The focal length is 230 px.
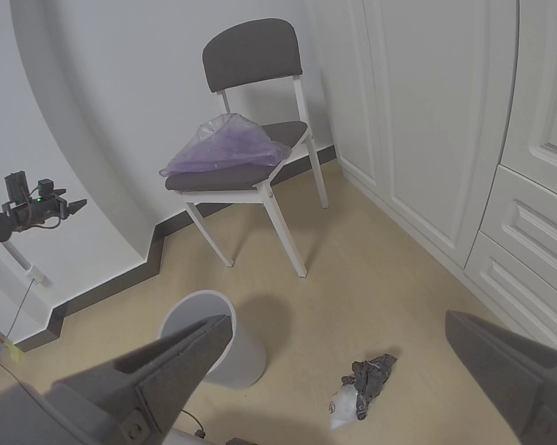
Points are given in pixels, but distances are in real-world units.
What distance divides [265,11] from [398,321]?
1.330m

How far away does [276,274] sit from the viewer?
0.874 meters

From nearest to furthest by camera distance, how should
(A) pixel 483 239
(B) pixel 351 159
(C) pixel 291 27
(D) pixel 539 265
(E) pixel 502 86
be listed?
(E) pixel 502 86 → (D) pixel 539 265 → (A) pixel 483 239 → (C) pixel 291 27 → (B) pixel 351 159

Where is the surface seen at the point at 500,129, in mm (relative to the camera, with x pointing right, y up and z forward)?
(367, 155, 252)

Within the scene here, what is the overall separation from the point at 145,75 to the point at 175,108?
0.205 m

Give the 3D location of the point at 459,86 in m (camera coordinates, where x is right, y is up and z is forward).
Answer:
(0.323, 0.251, 0.292)

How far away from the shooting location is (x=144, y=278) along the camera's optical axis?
1.101 meters

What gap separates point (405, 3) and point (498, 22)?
0.218 m

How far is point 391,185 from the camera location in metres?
0.713

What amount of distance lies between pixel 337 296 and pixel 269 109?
0.916 m

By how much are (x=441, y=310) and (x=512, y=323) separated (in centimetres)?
21.0

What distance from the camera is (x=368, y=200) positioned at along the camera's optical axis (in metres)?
0.987

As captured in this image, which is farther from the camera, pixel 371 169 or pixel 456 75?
pixel 371 169

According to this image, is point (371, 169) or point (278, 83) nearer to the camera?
point (371, 169)

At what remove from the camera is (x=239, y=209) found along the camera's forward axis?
1.282 metres

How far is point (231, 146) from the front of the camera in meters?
0.630

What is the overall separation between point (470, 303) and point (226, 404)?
77.5cm

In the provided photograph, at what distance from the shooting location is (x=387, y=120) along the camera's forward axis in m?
0.569

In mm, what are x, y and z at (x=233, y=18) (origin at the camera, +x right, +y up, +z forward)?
(-250, 877, 801)

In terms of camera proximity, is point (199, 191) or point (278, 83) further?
point (278, 83)

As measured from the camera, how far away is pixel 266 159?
0.547 meters

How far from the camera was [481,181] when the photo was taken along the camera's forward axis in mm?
344

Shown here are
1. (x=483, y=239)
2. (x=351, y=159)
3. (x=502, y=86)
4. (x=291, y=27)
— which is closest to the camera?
(x=502, y=86)
